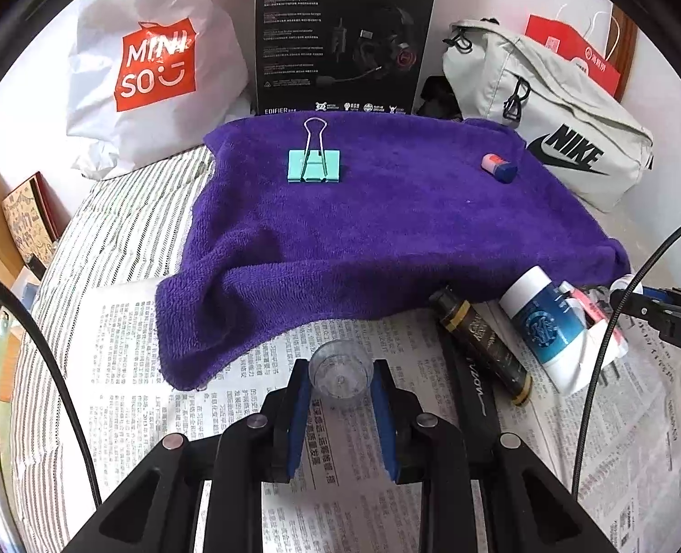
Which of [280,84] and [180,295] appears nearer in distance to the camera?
[180,295]

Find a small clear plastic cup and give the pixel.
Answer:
(340, 373)

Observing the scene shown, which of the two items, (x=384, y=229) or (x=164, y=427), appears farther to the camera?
(x=384, y=229)

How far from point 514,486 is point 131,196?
33.5cm

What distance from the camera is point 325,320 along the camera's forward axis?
0.498 ft

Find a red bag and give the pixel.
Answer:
(572, 53)

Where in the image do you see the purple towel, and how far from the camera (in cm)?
(389, 236), 19.9 cm

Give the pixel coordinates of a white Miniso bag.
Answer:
(153,72)

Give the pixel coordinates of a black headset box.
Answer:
(340, 49)

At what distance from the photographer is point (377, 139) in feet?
0.884

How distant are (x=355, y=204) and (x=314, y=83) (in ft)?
0.657

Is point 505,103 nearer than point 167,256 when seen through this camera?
No

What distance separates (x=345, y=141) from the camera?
26.3cm

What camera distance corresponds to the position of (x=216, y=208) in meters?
0.152

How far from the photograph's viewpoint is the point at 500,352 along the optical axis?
0.125 metres

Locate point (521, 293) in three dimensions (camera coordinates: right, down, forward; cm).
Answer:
(10.8, 0.8, 14.2)

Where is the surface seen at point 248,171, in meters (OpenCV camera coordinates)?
(-0.071, -0.083, 0.200)

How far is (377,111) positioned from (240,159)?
23.0 centimetres

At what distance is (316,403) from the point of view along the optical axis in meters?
0.120

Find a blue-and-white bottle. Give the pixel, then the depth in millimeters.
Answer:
(543, 320), 130 millimeters

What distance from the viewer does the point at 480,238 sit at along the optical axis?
0.691ft

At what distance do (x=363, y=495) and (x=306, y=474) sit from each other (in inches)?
1.06

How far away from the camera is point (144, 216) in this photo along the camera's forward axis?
0.662 feet
